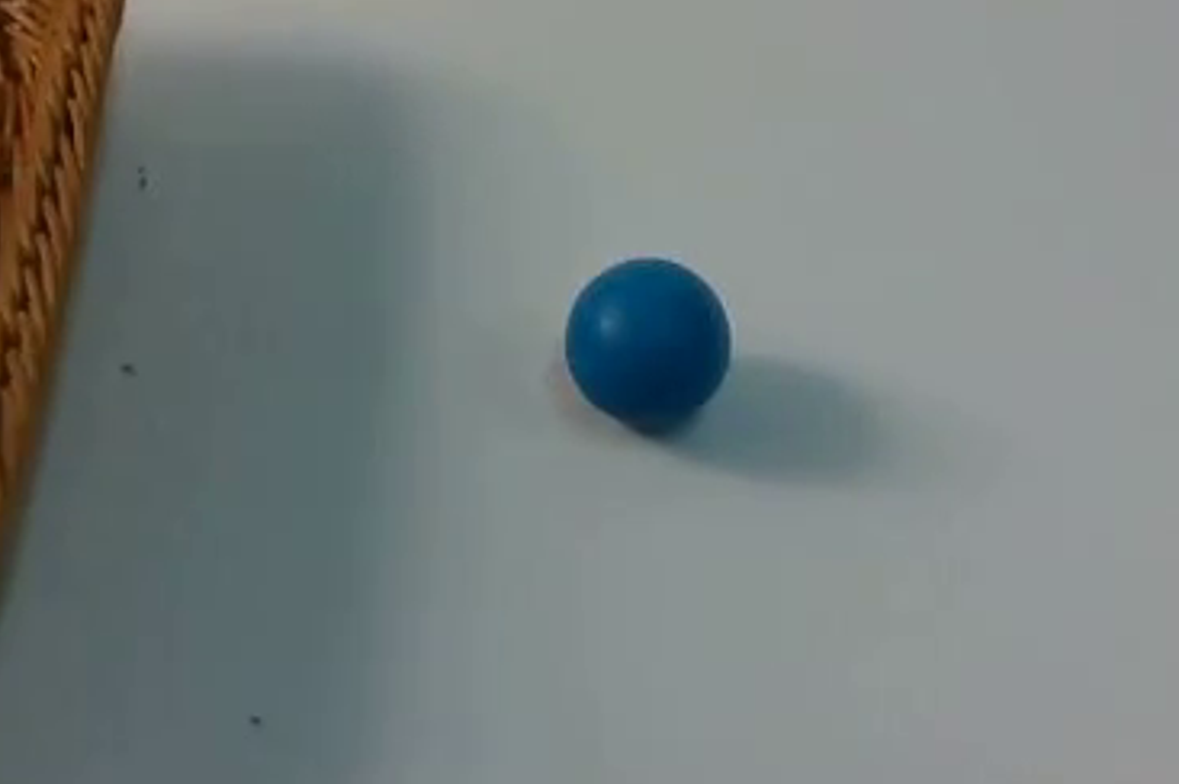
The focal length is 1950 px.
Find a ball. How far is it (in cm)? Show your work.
Position in the image: (650, 345)
Edge pixels: (579, 296), (718, 389)
Size in pixels = √((718 - 579)² + (389 - 296)²) = 167 px
Real size ≈ 4.2 cm
Depth = focal length × real size / size in pixels = 1950 × 4.2 / 167 = 49.0 cm
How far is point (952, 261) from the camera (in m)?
0.547
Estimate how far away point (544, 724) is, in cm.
44.8
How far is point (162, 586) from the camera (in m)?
0.466
